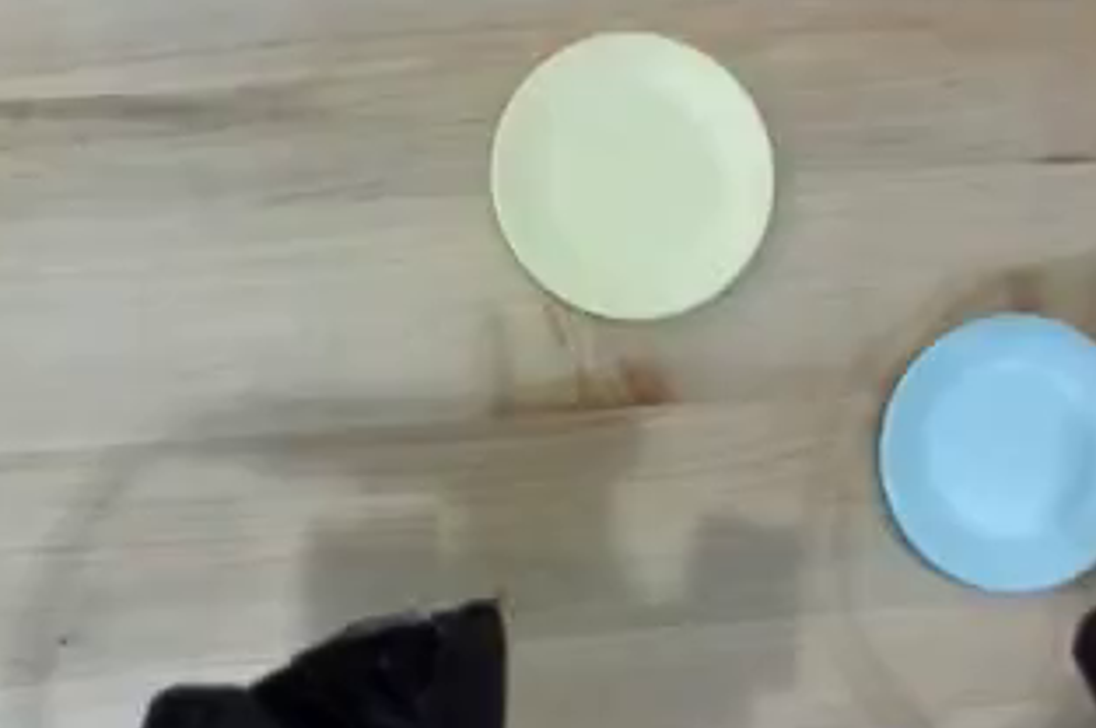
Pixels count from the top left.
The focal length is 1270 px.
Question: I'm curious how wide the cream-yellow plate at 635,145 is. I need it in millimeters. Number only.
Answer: 113

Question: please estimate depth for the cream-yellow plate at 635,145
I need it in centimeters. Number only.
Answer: 51.4

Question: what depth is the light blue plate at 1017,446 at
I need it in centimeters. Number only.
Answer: 53.1

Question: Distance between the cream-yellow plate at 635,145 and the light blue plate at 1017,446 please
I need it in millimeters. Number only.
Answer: 201

